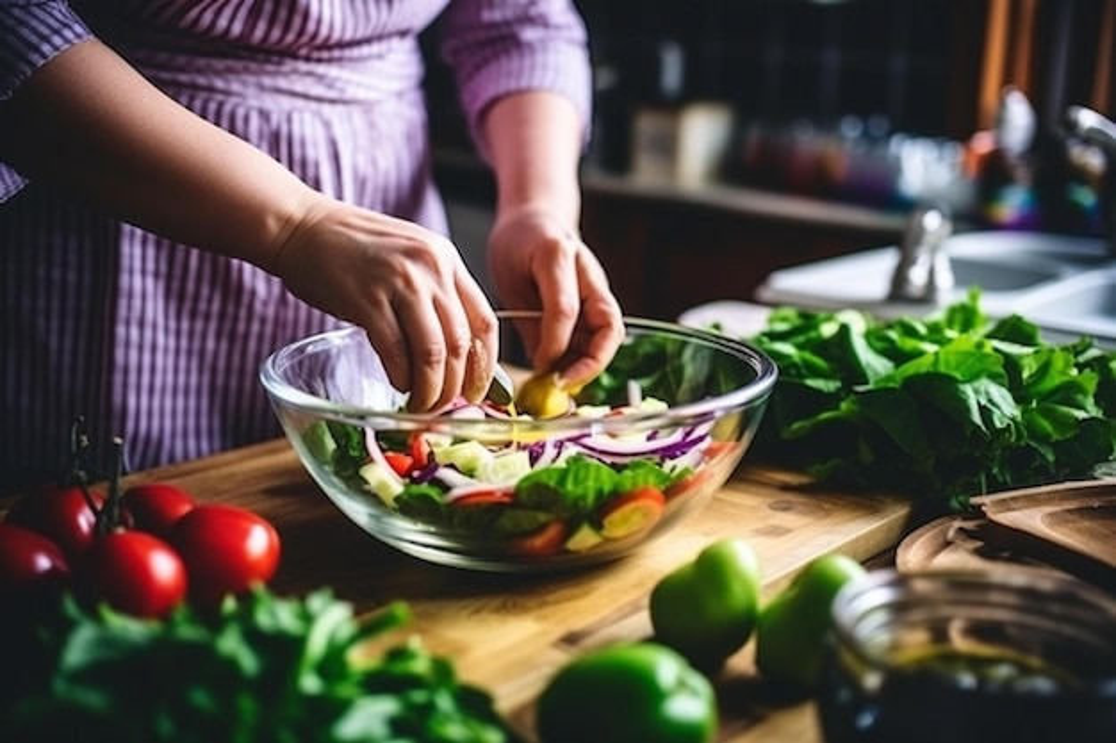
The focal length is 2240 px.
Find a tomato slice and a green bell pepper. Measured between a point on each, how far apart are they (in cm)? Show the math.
Tomato slice: at (633, 512), depth ≈ 121.4 cm
Green bell pepper: at (801, 624), depth ≈ 109.9 cm
Gap across the image ≈ 9.2 cm
Depth gap = 121.4 − 109.9 = 11.5 cm
Straight-line distance = √(gap across the image² + depth gap²) = √(9.2² + 11.5²) = 14.7 cm
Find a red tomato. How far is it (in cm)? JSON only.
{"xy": [132, 574], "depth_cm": 107.8}
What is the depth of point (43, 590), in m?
1.105
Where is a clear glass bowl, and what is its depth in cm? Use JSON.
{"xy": [557, 458], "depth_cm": 125.4}
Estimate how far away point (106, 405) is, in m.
1.605
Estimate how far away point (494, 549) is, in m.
1.215
